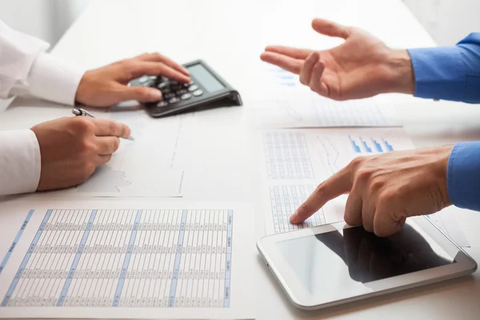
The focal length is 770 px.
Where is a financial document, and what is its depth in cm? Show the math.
Pixel: (317, 166)
Edge pixels: (261, 167), (446, 209)
Size in the image = √((446 − 261)² + (209 − 167)²) = 190 px
Physical size ≈ 22.1 cm
Depth = focal length × physical size ÷ size in the image = 770 × 22.1 ÷ 190 = 89.6 cm
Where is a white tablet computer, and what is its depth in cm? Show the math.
Pixel: (359, 262)
Edge pixels: (270, 266), (470, 257)
Size in the image = √((470 − 270)² + (266 − 257)²) = 200 px
Physical size ≈ 19.3 cm
Depth = focal length × physical size ÷ size in the image = 770 × 19.3 ÷ 200 = 74.3 cm
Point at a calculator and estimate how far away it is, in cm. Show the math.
Pixel: (190, 92)
Edge pixels: (130, 85), (236, 90)
Size in the image = √((236 − 130)² + (90 − 85)²) = 106 px
Physical size ≈ 14.0 cm
Depth = focal length × physical size ÷ size in the image = 770 × 14.0 ÷ 106 = 101.7 cm
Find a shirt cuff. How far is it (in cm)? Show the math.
Pixel: (54, 80)
Edge pixels: (32, 67), (76, 93)
Size in the image = √((76 − 32)² + (93 − 67)²) = 51 px
Physical size ≈ 6.6 cm
Depth = focal length × physical size ÷ size in the image = 770 × 6.6 ÷ 51 = 99.6 cm
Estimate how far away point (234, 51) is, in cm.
116.4
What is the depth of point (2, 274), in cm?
74.1
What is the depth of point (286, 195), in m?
0.843
